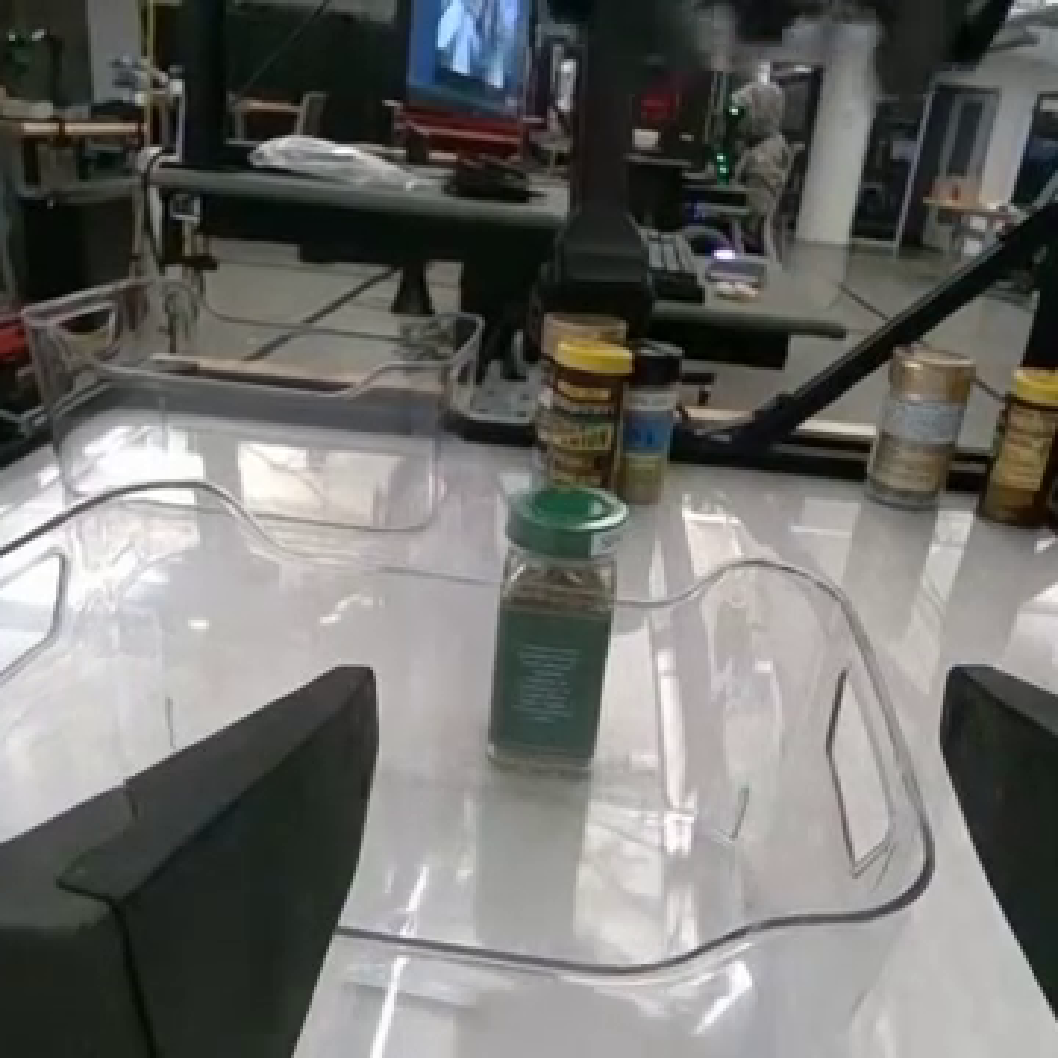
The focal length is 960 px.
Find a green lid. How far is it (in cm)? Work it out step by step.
Position in the image: (565, 518)
Opposite edges: (509, 521), (624, 521)
Span in the image = 624 − 509 = 115 px
Physical span ≈ 4.2 cm
Distance from the camera = focal length × physical span ÷ span in the image = 960 × 4.2 ÷ 115 = 35.1 cm
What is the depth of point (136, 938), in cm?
6.0
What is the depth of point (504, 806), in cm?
35.5
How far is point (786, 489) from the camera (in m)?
0.702
